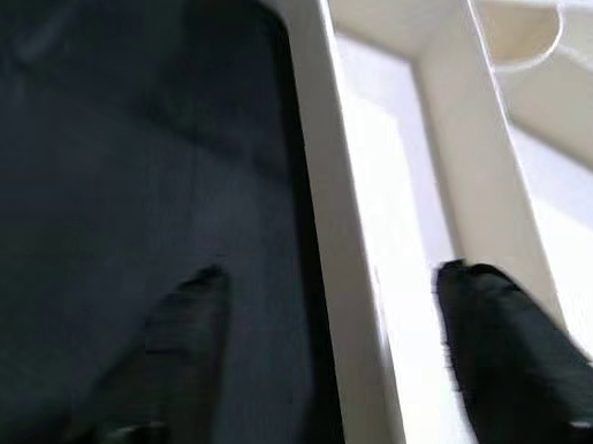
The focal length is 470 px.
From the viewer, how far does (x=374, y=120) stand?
0.190 metres

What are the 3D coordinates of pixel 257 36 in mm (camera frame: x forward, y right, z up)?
(184, -15, 73)

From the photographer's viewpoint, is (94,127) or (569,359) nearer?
(569,359)

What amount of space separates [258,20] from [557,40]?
129 millimetres

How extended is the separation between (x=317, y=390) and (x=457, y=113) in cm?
12.6

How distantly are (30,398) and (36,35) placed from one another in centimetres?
11.2

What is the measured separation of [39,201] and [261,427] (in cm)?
8.6

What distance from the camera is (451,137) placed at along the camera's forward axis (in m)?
0.192

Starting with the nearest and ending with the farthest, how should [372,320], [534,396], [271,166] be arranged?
1. [534,396]
2. [372,320]
3. [271,166]

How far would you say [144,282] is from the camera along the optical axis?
12.7 centimetres

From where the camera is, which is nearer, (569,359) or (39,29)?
(569,359)

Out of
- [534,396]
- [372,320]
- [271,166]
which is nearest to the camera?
[534,396]

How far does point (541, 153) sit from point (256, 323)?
18.0 centimetres

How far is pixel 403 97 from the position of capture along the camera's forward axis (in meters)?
0.202

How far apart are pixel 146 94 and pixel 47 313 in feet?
0.254

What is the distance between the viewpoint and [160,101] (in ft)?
0.510

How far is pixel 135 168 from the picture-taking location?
0.464ft

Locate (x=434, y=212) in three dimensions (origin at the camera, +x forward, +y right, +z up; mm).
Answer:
(182, 54, 4)

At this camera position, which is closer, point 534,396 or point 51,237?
point 534,396

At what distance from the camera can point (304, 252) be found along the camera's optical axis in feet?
0.458

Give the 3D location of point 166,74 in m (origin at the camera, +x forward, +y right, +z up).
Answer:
(0.161, -0.045, 0.051)

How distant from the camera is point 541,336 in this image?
0.231ft

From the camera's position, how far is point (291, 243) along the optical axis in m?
0.143
